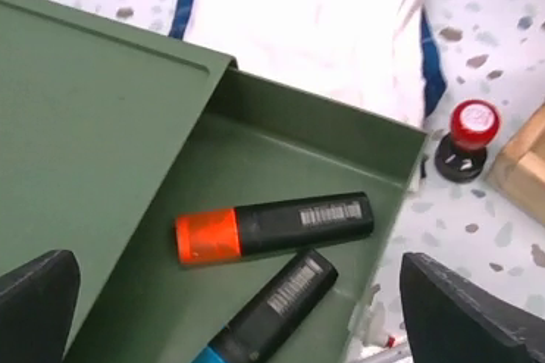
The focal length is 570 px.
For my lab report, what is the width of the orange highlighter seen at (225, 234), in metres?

Around 0.026 metres.

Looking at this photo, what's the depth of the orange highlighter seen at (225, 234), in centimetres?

Around 30.3 centimetres.

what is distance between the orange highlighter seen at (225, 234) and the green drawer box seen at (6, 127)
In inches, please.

Around 4.8 inches.

